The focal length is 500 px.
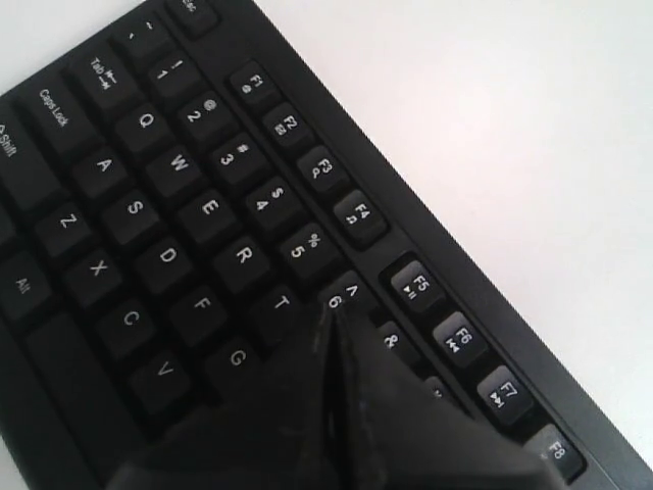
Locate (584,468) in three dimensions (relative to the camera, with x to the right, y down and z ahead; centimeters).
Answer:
(7.0, 6.6, 13.8)

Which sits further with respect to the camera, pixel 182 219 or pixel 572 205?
pixel 572 205

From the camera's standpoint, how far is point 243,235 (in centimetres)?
15.8

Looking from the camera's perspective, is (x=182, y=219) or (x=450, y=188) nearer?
(x=182, y=219)

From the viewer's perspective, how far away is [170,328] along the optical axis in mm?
151

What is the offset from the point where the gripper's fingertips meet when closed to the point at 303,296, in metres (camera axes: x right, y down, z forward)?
(-0.008, -0.012, 0.033)

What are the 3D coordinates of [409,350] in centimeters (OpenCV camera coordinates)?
(2.4, 3.7, 14.6)

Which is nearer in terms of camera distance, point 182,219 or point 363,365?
point 363,365

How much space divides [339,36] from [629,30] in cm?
11.3

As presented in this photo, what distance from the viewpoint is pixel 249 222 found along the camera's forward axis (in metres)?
0.159

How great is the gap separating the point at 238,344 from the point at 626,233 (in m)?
0.138

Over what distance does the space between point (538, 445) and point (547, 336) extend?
1.58 inches

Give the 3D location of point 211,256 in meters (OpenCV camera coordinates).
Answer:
(-0.035, 0.010, 0.157)

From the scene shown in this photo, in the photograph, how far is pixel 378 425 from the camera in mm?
66

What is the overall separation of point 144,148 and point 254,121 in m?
0.037

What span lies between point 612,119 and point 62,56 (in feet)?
0.655

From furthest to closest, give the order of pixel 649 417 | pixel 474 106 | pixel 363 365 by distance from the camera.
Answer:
pixel 474 106 > pixel 649 417 > pixel 363 365

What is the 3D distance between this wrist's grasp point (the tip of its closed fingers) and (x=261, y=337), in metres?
0.036

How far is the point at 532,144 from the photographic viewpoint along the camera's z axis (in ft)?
0.608

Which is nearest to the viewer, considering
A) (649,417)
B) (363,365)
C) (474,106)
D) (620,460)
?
(363,365)

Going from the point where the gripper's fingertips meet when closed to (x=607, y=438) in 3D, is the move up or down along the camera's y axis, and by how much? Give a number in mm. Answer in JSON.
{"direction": "down", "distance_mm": 26}

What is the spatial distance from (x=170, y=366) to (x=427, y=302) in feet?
0.254

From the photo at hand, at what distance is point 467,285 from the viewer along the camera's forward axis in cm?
15.3

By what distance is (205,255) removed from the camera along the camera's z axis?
0.514 ft

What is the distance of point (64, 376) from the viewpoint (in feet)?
0.489

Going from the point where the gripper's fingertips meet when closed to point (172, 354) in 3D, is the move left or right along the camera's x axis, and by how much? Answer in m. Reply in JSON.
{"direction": "left", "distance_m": 0.047}

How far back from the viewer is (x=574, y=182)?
7.15 inches
